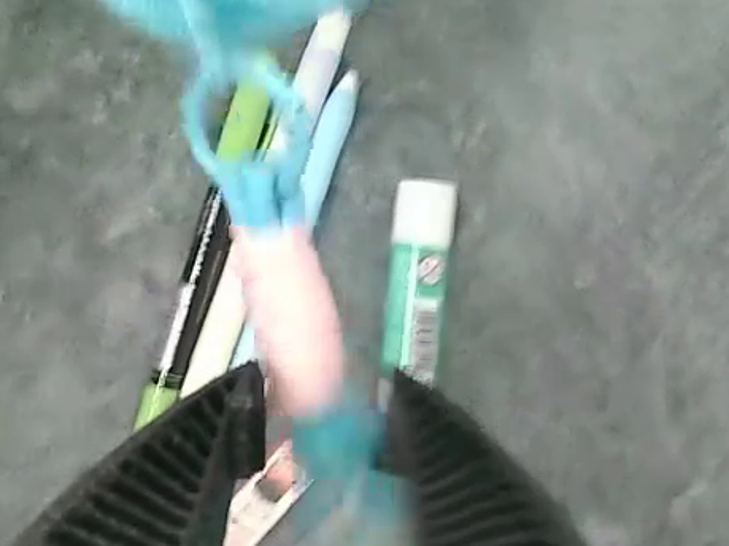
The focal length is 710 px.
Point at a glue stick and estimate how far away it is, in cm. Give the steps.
Pixel: (418, 283)
Edge pixels: (388, 276), (447, 283)
Span in the image = √((447 - 388)² + (283 - 276)²) = 59 px
True span ≈ 2.3 cm
Depth = focal length · true span / span in the image = 710 · 2.3 / 59 = 27.7 cm
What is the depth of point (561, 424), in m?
0.266
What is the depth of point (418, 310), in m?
0.257
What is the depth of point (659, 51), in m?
0.297
